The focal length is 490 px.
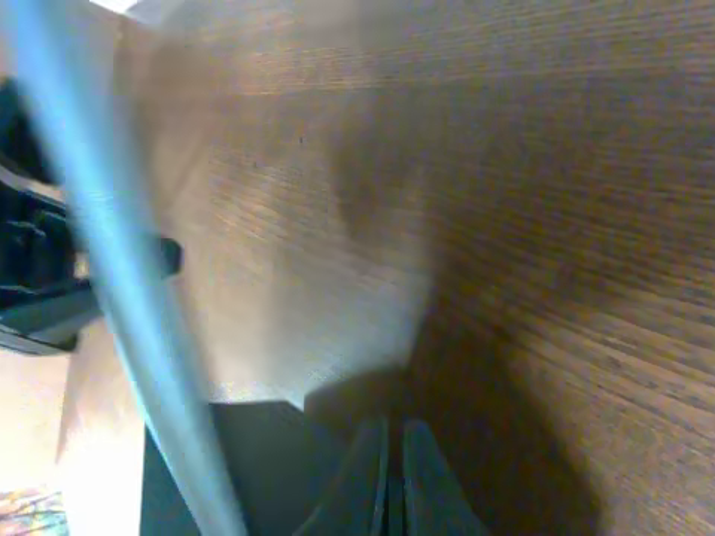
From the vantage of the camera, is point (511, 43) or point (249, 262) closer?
point (511, 43)

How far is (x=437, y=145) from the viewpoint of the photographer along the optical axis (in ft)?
0.737

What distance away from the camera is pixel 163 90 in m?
0.581

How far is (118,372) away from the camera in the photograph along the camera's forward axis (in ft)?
2.057

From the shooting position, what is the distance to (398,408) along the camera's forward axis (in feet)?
0.751

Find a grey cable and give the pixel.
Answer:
(103, 224)

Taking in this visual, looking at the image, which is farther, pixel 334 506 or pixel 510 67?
pixel 510 67

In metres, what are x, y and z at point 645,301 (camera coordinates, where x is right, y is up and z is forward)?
(0.092, -0.011, 0.146)

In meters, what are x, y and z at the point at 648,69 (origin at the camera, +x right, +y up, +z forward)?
(0.096, 0.066, 0.151)

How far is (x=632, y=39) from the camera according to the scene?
15.6 cm

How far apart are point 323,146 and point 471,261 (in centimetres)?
14.0

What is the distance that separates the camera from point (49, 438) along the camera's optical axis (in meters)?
0.916

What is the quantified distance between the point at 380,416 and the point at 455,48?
0.591 ft

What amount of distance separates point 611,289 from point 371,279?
125mm

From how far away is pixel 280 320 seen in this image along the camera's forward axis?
12.68 inches

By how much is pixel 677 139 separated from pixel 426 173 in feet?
0.357

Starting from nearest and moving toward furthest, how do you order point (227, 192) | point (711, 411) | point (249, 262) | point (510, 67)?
point (711, 411), point (510, 67), point (249, 262), point (227, 192)

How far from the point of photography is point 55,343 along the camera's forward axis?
0.873ft
